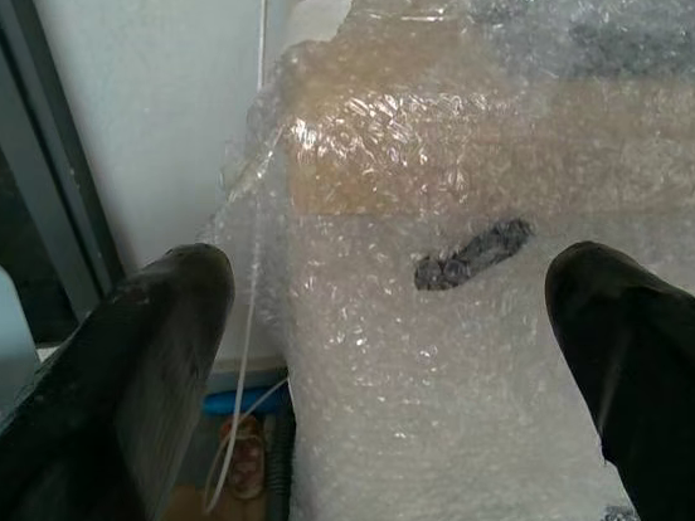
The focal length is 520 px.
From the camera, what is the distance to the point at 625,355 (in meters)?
0.073

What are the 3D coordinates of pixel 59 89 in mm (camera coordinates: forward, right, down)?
(685, -389, -231)

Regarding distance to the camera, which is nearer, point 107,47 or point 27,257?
point 107,47

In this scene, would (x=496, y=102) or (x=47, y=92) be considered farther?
(x=47, y=92)

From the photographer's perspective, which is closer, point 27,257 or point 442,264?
point 442,264

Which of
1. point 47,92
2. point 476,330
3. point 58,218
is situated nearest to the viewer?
point 476,330

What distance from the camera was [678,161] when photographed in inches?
8.32

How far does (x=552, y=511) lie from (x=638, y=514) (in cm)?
28.2

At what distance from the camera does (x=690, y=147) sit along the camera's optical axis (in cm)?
20.9

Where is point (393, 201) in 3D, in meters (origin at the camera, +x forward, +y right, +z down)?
(0.218, 0.020, -0.025)

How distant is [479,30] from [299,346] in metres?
0.178

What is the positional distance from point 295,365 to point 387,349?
0.203 feet

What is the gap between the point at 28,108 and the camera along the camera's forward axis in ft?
2.164

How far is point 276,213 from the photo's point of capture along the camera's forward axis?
0.755 feet

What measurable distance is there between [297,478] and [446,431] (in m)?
0.119

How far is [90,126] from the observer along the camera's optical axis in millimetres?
735

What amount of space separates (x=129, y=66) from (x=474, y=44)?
2.041ft

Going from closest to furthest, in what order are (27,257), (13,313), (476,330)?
1. (476,330)
2. (13,313)
3. (27,257)

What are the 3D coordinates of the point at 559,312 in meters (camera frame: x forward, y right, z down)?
(0.095, 0.040, 0.010)

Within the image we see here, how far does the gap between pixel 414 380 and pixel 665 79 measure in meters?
0.179

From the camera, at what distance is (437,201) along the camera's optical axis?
0.715 feet

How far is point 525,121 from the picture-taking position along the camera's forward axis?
20.7cm

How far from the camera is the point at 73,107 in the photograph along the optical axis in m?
0.717
